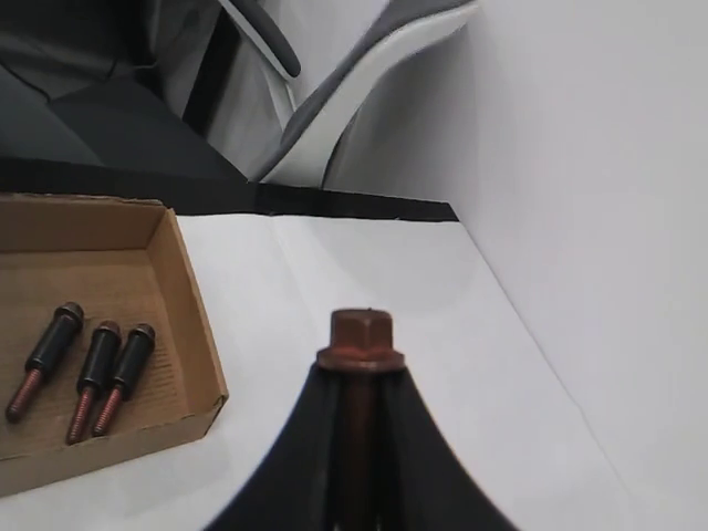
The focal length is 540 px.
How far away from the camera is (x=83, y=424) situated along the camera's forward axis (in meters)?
0.296

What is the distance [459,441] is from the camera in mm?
419

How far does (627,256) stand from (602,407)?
0.151 metres

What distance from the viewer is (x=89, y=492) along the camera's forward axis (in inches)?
11.09

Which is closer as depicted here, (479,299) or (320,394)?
(320,394)

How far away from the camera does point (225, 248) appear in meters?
0.449

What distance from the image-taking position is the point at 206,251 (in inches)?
17.24

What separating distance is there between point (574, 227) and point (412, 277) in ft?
0.577

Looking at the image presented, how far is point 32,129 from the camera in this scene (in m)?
0.498

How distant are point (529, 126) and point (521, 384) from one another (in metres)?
0.271

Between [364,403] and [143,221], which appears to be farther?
[143,221]

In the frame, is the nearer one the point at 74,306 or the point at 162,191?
the point at 74,306

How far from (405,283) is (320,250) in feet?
0.294

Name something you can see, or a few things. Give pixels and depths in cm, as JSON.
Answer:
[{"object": "table", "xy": [364, 266], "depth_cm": 51.6}, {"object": "bolt", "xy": [362, 333], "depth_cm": 10.4}]

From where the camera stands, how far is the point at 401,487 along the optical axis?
7.8 cm

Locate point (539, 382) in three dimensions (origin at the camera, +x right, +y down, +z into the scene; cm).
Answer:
(17.3, 13.2, 51.6)

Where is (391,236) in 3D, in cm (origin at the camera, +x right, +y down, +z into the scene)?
(3.8, -0.6, 57.2)

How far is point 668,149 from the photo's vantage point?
49.4 centimetres
